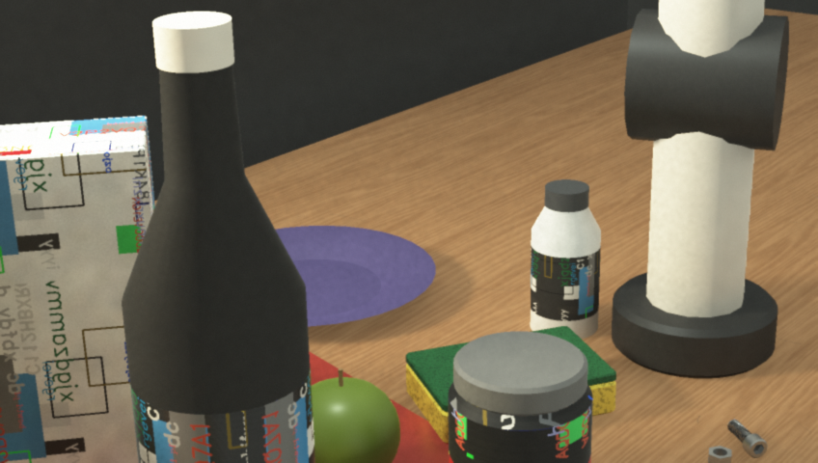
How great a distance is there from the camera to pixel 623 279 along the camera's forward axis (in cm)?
103.6

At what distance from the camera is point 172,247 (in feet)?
1.749

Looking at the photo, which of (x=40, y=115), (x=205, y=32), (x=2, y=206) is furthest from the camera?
(x=40, y=115)

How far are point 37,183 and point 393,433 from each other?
0.784 feet

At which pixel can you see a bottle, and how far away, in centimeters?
[565, 260], 91.7 centimeters

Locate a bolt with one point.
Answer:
(748, 439)

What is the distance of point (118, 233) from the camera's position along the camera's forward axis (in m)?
0.664

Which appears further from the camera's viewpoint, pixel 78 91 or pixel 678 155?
pixel 78 91

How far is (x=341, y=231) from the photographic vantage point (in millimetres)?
1096

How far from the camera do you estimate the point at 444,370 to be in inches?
32.99

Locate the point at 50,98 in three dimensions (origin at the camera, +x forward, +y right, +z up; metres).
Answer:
(1.280, -0.337, 0.125)

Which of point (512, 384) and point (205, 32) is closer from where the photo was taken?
point (205, 32)

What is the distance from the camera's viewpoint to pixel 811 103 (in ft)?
4.800

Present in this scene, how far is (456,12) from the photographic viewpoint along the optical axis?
173.5cm

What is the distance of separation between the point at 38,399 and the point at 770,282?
22.51 inches

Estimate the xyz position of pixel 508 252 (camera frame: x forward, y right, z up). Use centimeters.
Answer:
(109.1, 8.0, -1.7)

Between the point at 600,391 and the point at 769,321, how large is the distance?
136mm

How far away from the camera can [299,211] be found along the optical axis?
1.188 m

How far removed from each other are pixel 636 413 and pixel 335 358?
0.208m
